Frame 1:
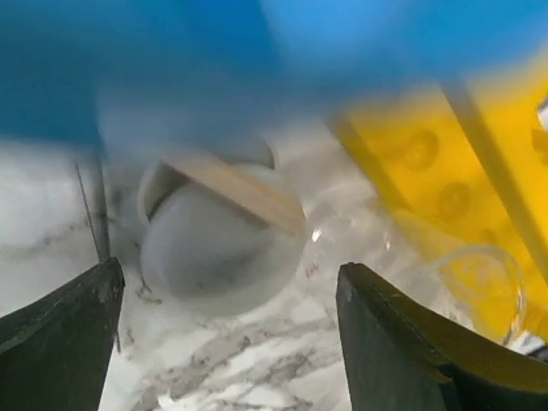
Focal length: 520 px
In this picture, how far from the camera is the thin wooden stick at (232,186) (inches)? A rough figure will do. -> 6in.
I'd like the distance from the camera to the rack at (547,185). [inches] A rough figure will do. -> 5in.
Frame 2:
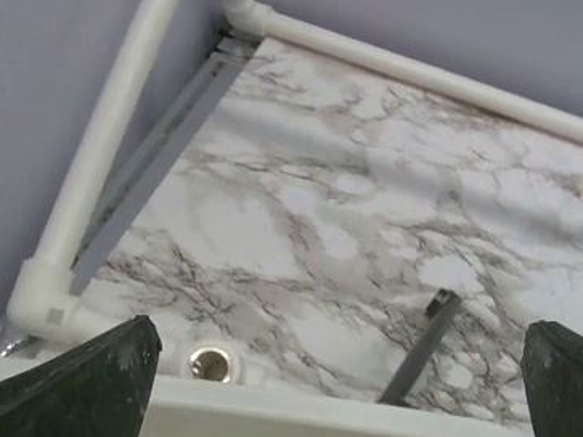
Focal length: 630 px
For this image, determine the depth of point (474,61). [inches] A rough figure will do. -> 27in.
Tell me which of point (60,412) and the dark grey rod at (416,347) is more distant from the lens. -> The dark grey rod at (416,347).
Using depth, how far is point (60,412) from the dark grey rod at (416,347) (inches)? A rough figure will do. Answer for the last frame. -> 13in.
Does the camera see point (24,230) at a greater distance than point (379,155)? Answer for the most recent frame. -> No.
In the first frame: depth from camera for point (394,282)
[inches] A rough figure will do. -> 10in.
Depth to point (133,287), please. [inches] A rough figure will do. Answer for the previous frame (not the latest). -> 8in.
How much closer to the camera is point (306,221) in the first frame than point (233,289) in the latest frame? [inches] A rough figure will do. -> 11in.
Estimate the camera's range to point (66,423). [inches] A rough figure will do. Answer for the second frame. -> 4in.
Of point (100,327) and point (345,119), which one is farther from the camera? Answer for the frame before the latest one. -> Point (345,119).
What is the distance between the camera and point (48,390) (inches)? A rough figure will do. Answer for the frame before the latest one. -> 4in.
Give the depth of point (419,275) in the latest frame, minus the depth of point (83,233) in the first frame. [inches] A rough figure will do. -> 14in.
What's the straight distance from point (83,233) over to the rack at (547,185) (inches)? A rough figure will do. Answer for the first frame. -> 6in.
